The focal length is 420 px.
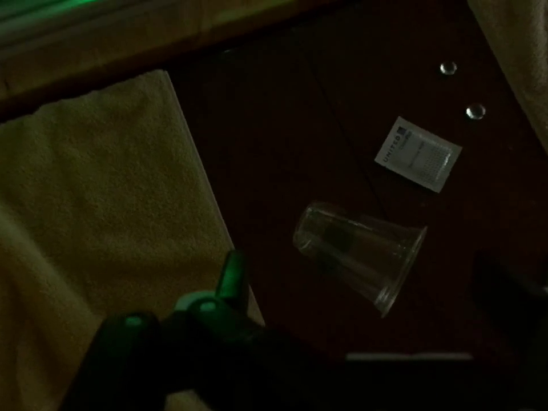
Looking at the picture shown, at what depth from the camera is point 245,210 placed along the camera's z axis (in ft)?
1.511

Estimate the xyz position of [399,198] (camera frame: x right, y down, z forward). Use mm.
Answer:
(136, -7, 452)

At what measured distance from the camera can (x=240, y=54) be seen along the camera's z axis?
0.523m

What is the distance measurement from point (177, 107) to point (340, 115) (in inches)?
7.56

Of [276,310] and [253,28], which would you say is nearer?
[276,310]

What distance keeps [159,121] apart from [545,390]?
47.4 cm

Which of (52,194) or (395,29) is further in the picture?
(395,29)

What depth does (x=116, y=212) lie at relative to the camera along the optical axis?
18.15 inches

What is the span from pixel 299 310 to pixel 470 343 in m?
0.170

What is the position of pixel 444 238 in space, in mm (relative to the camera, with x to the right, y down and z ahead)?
(180, 35, 437)

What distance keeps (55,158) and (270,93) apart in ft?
0.844

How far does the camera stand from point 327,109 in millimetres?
490

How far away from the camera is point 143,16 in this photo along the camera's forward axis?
527 mm

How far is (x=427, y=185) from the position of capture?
0.449 metres

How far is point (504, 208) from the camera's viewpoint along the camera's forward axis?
0.441m

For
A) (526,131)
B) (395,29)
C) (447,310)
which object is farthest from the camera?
(395,29)

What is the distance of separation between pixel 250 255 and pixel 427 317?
19.1cm

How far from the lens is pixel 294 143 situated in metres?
0.480

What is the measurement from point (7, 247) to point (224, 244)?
8.73 inches

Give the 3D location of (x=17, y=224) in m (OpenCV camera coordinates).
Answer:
(-0.277, 0.021, 0.459)

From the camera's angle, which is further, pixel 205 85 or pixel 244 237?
pixel 205 85

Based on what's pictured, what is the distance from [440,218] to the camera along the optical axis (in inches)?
17.43

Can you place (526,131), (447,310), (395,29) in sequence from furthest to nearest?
(395,29), (526,131), (447,310)
